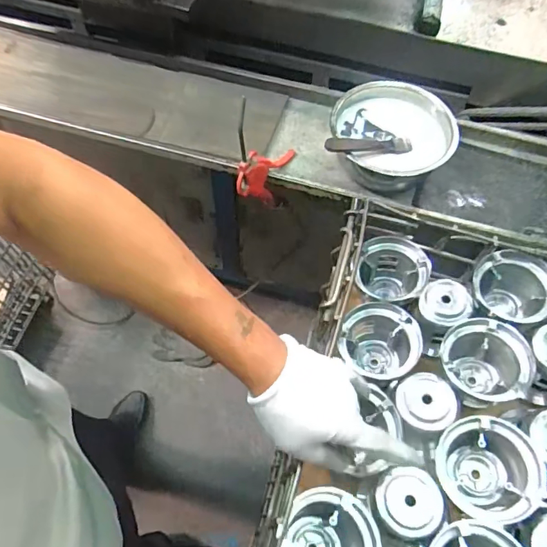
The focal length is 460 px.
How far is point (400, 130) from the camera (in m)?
0.625
